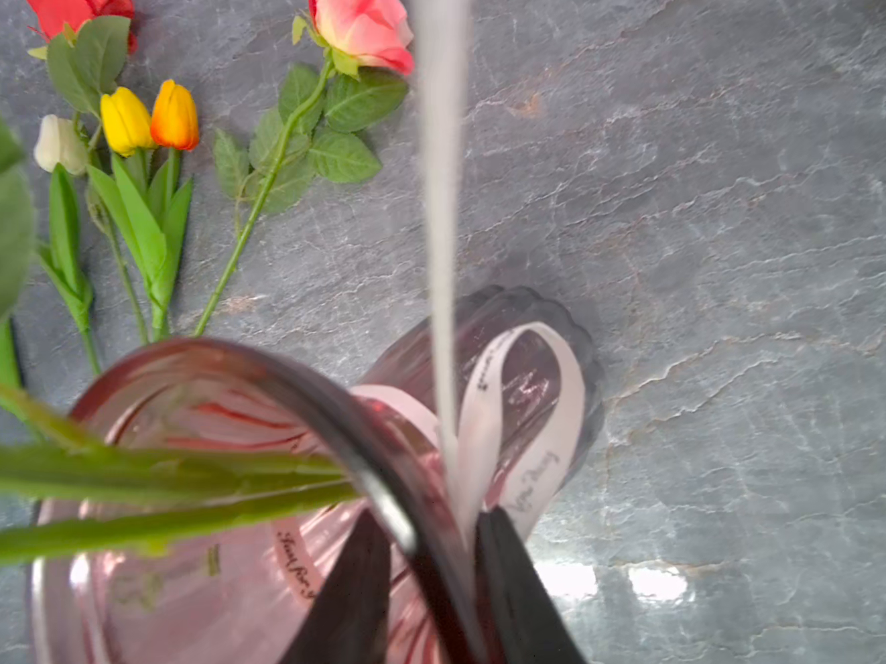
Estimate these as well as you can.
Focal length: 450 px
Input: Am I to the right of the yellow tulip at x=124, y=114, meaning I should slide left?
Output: yes
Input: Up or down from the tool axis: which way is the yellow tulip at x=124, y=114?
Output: up
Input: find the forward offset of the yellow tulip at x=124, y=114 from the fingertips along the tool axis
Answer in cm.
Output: 28.2
